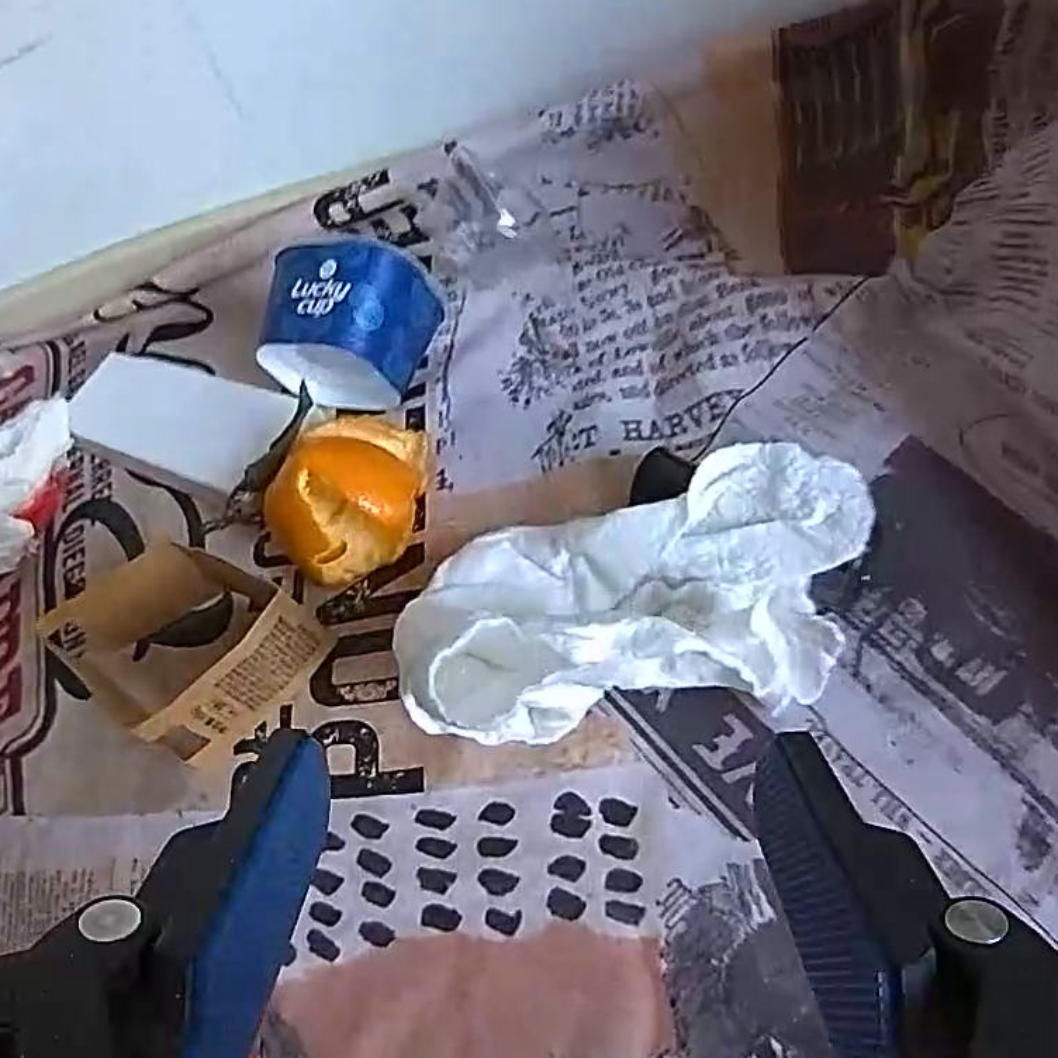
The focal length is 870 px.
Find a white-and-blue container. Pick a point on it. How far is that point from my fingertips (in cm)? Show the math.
Where the fingertips would meet: at (540, 775), depth ~ 12.9 cm
White-and-blue container: at (351, 320), depth ~ 29.8 cm
Forward = object depth - fingertip depth = 29.8 - 12.9 = 16.9 cm
Right of the fingertips ~ -6.6 cm
Down from the fingertips ~ -11.4 cm
Straight-line distance = sqrt(forward**2 + right**2 + down**2) = sqrt(16.9**2 + (-6.6)**2 + (-11.4)**2) = 21.4 cm
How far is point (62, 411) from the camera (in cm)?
35.9
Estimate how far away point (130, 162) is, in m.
0.379
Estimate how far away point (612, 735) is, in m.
0.244
